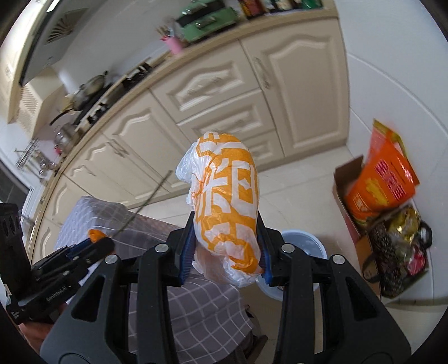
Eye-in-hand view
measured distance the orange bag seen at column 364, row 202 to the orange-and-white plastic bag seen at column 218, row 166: 686 millimetres
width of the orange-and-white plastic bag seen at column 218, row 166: 38 millimetres
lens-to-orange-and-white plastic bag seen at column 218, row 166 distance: 117 millimetres
